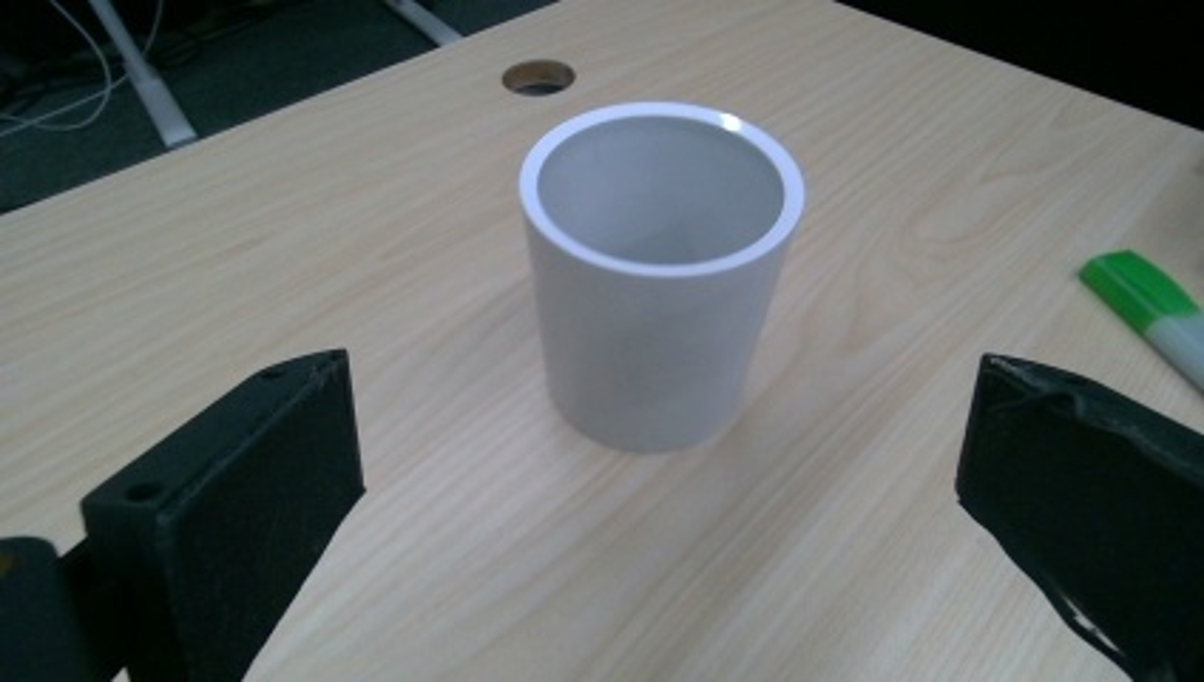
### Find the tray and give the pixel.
I don't see the tray anywhere in the frame.

### Where in the image can you see the cup?
[660, 299]

